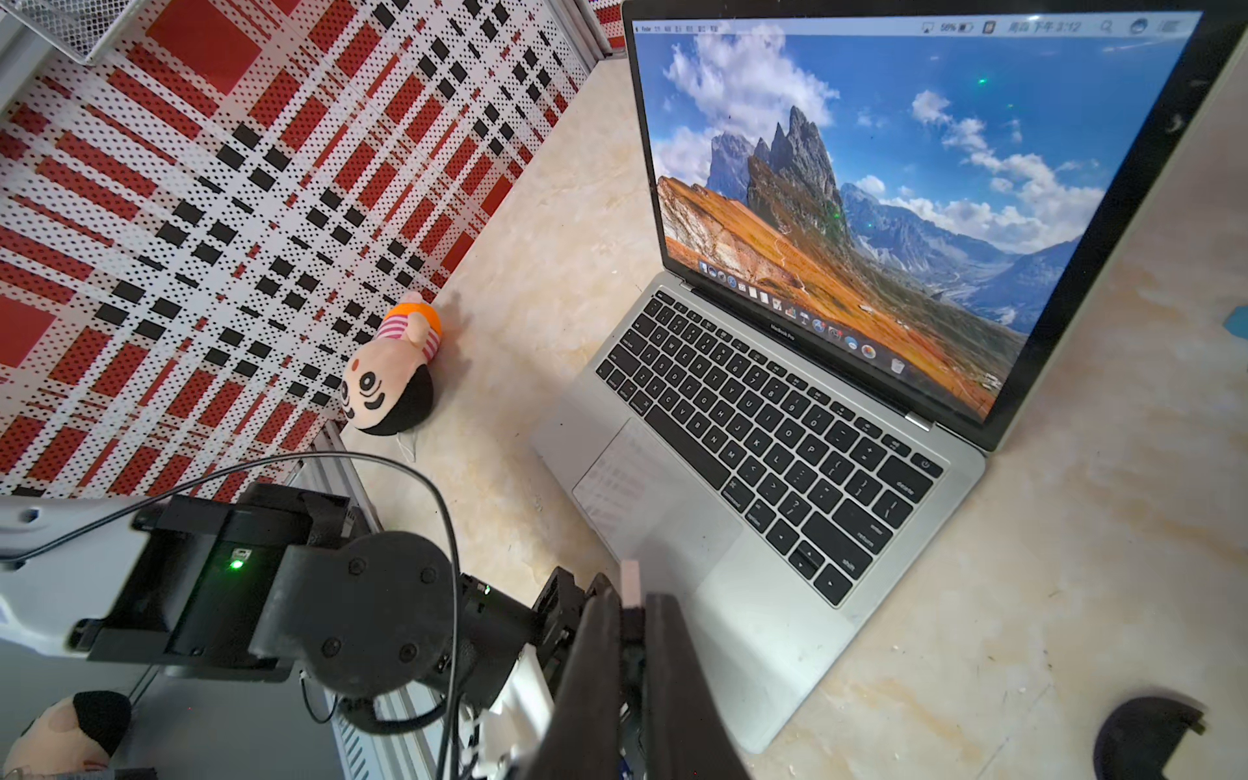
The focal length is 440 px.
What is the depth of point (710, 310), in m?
0.40
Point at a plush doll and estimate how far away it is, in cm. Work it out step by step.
Location: (387, 385)
Edges: (381, 435), (400, 302)
Apparent span = √((400 - 381)² + (435 - 302)²) = 134 px
Real span ≈ 17.1 cm
Distance from the camera = focal length × real span / apparent span = 440 × 17.1 / 134 = 56.1 cm
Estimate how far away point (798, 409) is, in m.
0.32
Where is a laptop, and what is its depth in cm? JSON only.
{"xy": [903, 174], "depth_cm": 21.4}
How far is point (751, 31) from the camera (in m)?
0.24
